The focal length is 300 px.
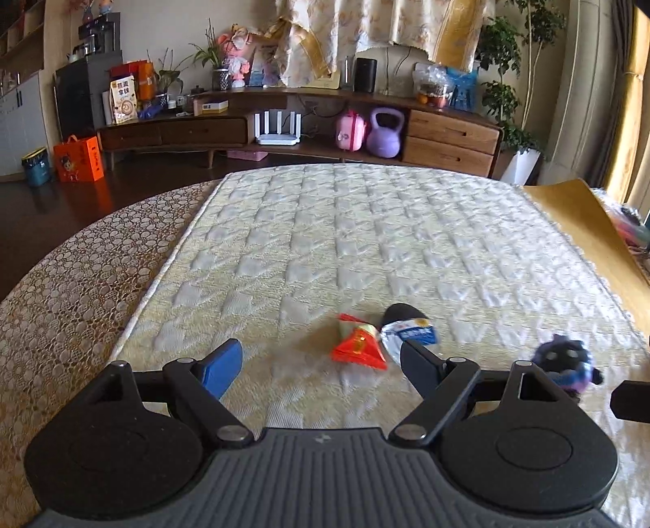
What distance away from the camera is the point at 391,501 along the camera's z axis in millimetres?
41

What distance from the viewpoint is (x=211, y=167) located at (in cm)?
163.6

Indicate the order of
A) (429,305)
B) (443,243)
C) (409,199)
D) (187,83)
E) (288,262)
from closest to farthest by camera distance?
(429,305) < (288,262) < (443,243) < (409,199) < (187,83)

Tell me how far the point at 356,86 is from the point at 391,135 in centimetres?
39.5

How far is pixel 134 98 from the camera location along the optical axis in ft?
5.011

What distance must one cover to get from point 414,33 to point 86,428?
5.825 feet

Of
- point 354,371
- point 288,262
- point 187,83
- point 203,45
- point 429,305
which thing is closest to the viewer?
point 354,371

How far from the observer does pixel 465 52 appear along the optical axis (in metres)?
1.173

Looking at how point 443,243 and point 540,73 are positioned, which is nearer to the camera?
point 443,243

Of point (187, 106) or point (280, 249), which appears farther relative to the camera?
point (187, 106)

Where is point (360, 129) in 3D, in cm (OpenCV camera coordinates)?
(19.8, -72.1, 143.6)

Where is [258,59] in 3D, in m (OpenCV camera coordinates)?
(-0.373, -1.255, 1.462)

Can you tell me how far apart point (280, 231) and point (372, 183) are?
0.578ft

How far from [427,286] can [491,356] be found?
0.277ft

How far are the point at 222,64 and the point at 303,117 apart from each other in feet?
1.977

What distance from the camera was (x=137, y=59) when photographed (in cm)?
146.9

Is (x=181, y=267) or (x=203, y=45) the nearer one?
(x=181, y=267)

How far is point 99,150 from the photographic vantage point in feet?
5.107

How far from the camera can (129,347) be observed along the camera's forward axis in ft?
0.592

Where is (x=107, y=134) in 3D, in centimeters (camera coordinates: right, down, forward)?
(-143.8, -90.9, 150.9)

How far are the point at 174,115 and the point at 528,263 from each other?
1867 millimetres

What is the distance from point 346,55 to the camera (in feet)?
4.356

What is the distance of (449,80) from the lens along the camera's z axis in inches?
52.37
